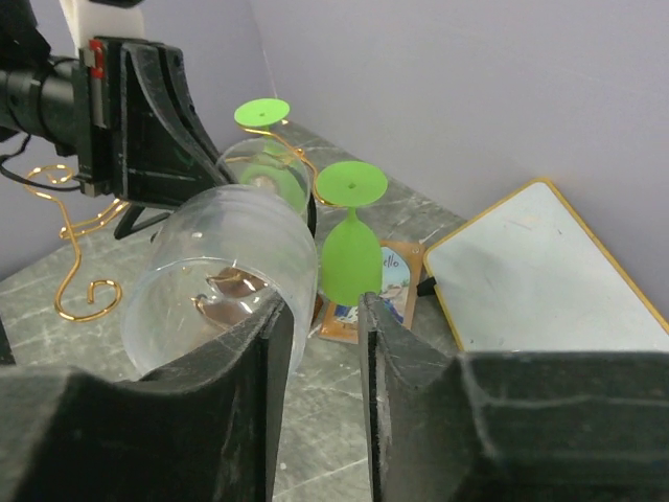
(1) How far does the arm still need to advance before the fingertips are even with the white board @ 528,281 in centimetres? Digits only.
Solution: 21.7
(2) You're trying to reach the white board @ 528,281. Move left or right?
Solution: right
